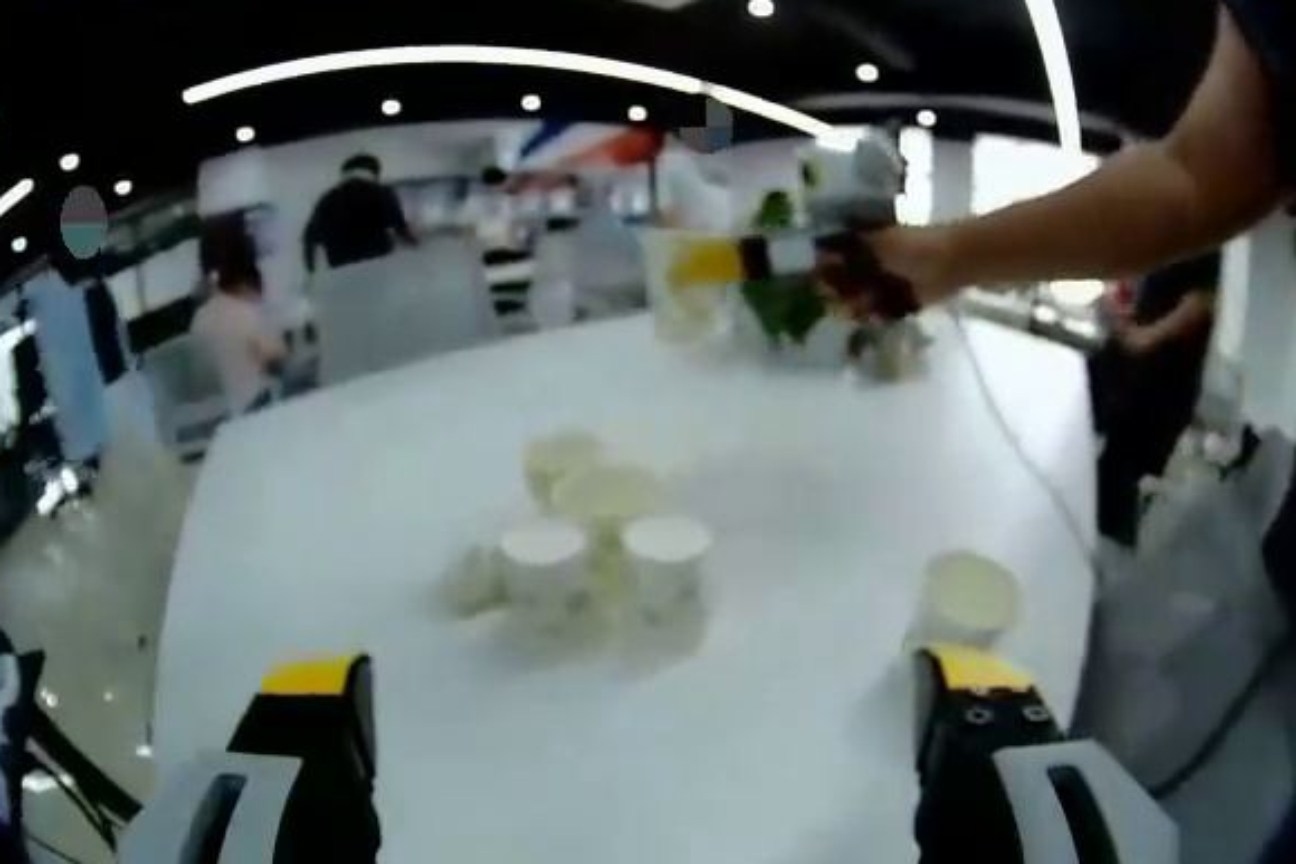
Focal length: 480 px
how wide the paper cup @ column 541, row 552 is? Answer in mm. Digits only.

50

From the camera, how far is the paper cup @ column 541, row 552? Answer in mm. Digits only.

270

